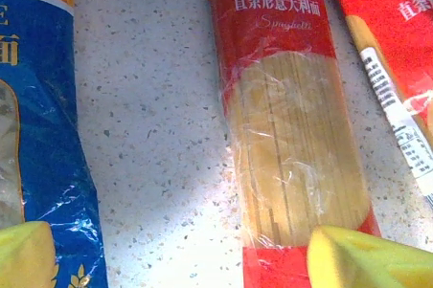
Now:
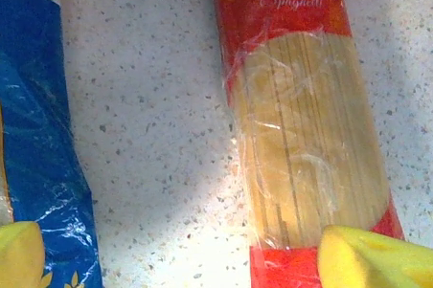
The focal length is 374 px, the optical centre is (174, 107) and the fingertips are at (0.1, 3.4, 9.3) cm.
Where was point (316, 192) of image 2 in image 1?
[305, 196]
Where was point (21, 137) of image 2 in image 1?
[36, 135]
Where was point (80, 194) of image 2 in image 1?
[87, 192]
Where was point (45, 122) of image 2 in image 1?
[57, 122]
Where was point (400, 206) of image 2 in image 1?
[379, 214]
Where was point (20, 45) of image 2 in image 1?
[38, 49]
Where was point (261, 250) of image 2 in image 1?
[254, 249]
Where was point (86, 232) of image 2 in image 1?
[92, 227]
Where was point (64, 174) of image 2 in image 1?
[73, 172]
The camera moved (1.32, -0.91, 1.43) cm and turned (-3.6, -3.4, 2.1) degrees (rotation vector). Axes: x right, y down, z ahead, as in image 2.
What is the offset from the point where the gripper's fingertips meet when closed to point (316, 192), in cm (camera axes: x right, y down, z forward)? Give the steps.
Match in image 1: (305, 196)
Lens distortion: small
Without the rotation = (305, 196) rotated by (3.6, 3.4, -2.1) degrees = (331, 168)
Disparity in y = 168 - 192 = -24 px
Pixels from centre = 168 - 107 = 61 px
Depth = (focal length * move down - pixels from centre * move ahead) / disparity = (374 * (-0.91) - 61 * 1.43) / (-24) = (-340.34 - 87.23) / (-24) = -427.57 / (-24) = 17.8 cm
Right of the camera = (x - centre x) * depth / focal length = (316 - 174) * 17.8 / 374 = 6.8 cm
Down from the camera = (y - centre y) * depth / focal length = (192 - 107) * 17.8 / 374 = 4.0 cm
Offset = (right, down, depth) - fingertips = (6.8, 4.0, 17.8) - (0.1, 3.4, 9.3) = (6.7, 0.6, 8.5) cm
Between the fingers? no
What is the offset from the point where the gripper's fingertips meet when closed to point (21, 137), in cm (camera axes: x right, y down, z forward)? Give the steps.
Match in image 1: (36, 135)
Lens distortion: small
Without the rotation = (36, 135) rotated by (3.6, 3.4, -2.1) degrees = (62, 116)
Disparity in x = 62 - 21 = 41 px
Pixels from centre = 62 - 174 = -112 px
Depth = (focal length * move right - pixels from centre * move ahead) / disparity = (374 * 1.32 - (-112) * 1.43) / 41 = (493.68 - (-160.16)) / 41 = 653.84 / 41 = 15.9 cm
Right of the camera = (x - centre x) * depth / focal length = (21 - 174) * 15.9 / 374 = -6.5 cm
Down from the camera = (y - centre y) * depth / focal length = (137 - 107) * 15.9 / 374 = 1.3 cm
Offset = (right, down, depth) - fingertips = (-6.5, 1.3, 15.9) - (0.1, 3.4, 9.3) = (-6.6, -2.1, 6.6) cm
Between the fingers? no
